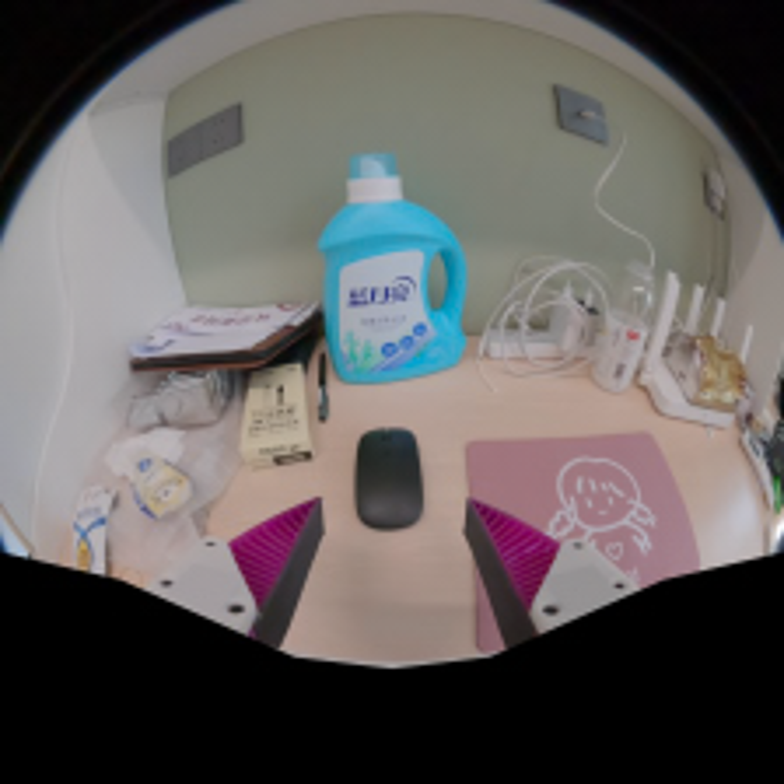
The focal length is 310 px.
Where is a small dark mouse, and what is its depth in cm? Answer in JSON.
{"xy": [386, 460], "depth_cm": 26.3}
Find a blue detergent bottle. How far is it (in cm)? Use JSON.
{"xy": [379, 250], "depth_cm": 29.3}
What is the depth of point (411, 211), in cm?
28.5
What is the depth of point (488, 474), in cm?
27.3
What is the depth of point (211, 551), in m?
0.087
